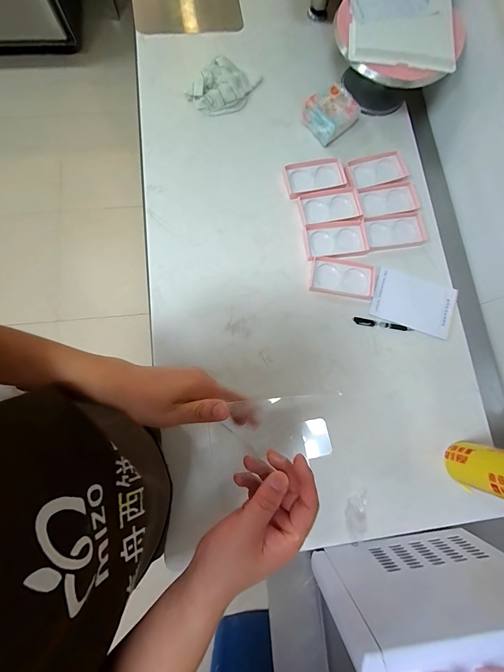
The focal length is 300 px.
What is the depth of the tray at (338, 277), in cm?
70.2
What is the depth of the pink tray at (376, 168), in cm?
75.9
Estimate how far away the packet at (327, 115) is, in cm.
77.3
